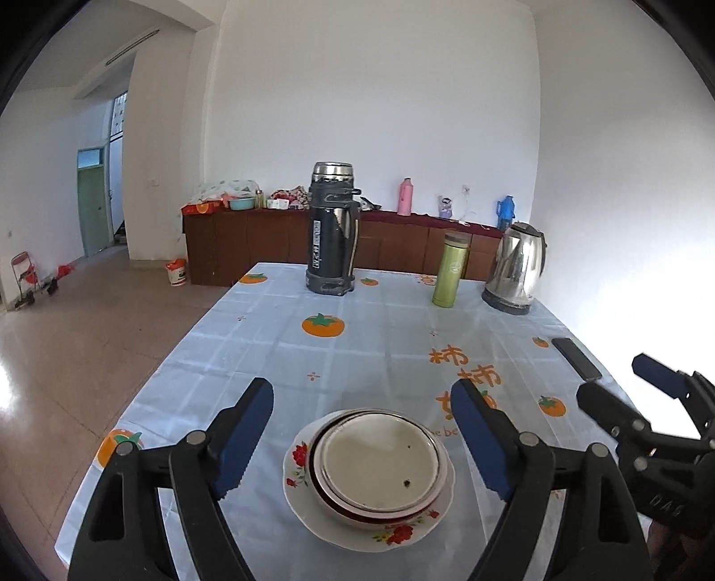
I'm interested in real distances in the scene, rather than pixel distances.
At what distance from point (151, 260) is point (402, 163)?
336.6cm

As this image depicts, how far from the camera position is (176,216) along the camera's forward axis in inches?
102.87

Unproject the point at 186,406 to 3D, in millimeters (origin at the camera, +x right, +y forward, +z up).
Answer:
(-258, 329, -147)

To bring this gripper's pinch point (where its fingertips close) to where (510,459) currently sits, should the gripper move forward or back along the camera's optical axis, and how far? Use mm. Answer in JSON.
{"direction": "back", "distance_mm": 64}

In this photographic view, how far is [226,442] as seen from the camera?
0.073m

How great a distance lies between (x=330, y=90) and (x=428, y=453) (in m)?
2.925

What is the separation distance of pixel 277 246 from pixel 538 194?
2.677m

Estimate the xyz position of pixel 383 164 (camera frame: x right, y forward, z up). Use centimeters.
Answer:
(22.1, 237.5, 137.1)

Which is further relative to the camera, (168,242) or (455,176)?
(168,242)

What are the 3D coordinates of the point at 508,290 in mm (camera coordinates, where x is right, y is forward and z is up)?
(415, 693, 48)

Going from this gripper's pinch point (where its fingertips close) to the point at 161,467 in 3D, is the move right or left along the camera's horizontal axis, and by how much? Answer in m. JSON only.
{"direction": "left", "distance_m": 0.064}

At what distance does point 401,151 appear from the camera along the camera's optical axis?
2.303 metres

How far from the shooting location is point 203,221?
7.451 ft

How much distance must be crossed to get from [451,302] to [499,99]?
271.3 centimetres

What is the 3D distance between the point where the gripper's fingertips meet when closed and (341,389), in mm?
292

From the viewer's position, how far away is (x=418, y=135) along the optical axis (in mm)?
2215

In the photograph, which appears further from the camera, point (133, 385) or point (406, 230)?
point (406, 230)

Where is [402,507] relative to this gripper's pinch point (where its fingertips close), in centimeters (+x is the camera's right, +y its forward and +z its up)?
(3.3, 4.3, -12.3)

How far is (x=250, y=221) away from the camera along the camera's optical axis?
2.286 metres

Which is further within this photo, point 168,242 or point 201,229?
point 168,242

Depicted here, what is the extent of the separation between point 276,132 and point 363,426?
9.444ft

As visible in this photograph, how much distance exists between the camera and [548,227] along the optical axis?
2.118 metres

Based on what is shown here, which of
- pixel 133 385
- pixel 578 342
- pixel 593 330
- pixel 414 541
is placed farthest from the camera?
pixel 593 330

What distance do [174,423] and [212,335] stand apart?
22.7 cm

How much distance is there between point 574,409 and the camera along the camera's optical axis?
1.191ft

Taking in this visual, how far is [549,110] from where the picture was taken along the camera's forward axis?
1.719 m

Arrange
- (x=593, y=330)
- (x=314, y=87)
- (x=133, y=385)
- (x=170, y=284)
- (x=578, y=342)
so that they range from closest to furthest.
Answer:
(x=578, y=342) → (x=133, y=385) → (x=593, y=330) → (x=314, y=87) → (x=170, y=284)
